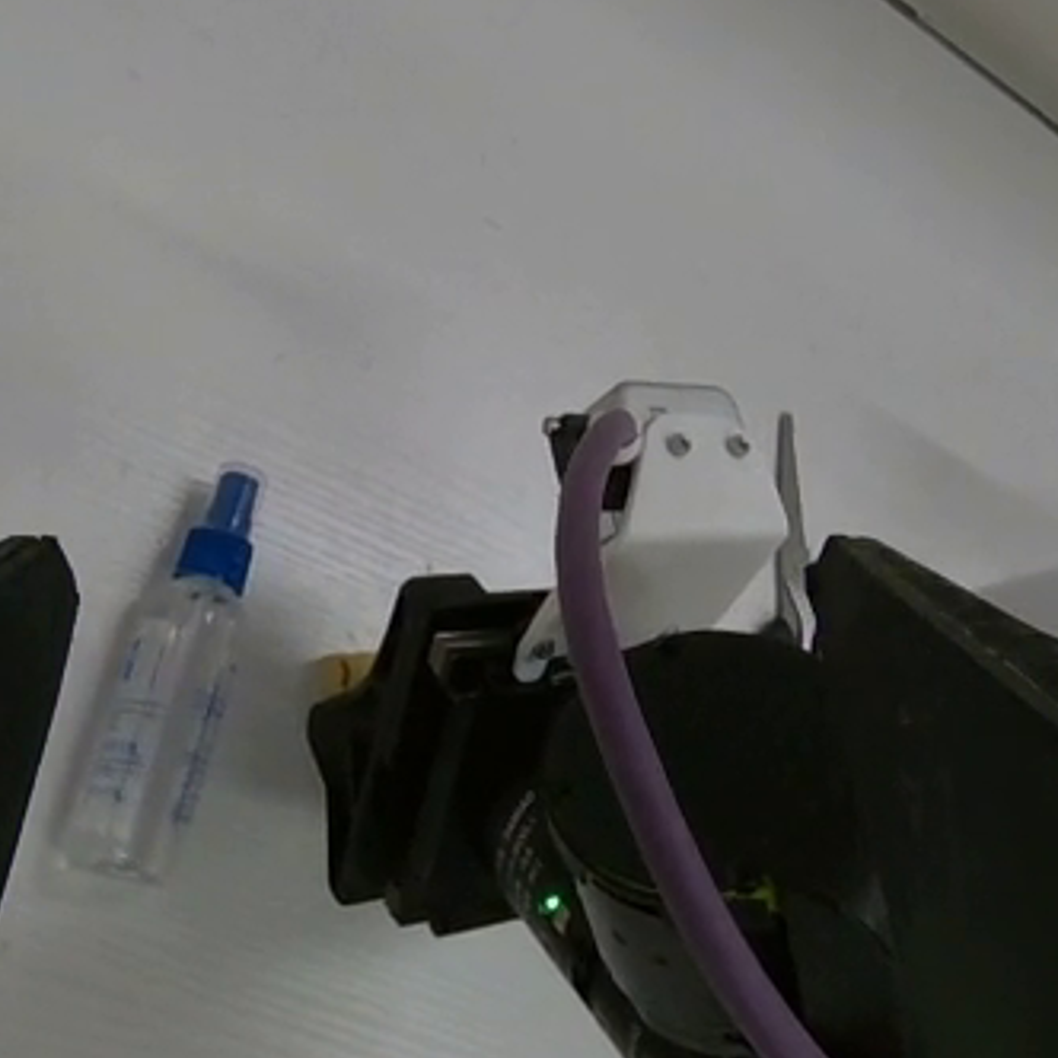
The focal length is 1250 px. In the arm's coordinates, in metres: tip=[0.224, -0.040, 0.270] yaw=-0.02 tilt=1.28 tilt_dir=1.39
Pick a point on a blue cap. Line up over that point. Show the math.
Blue cap: pixel (215, 543)
Spot straight below the gripper: (44, 754)
Error right in the picture ≈ 0.044 m
Error up in the picture ≈ 0.068 m
Picture right, in the arm's axes = (cos(yaw), sin(yaw)) = (cos(-0.02), sin(-0.02)) = (1.000, -0.020)
Picture up, in the arm's axes = (-sin(yaw), cos(yaw)) = (0.020, 1.000)
Move = error right × picture right + error up × picture up = 0.044 × (1.000, -0.020) + 0.068 × (0.020, 1.000) = (0.045, 0.067) m
Target = tip + move = (0.224, -0.040) + (0.045, 0.067) = (0.269, 0.027) m
Distance to move = √(0.045² + 0.067²) = 0.081 m
Lined up before moving (within 0.02 m)? 0.081 ≥ 0.02, so no
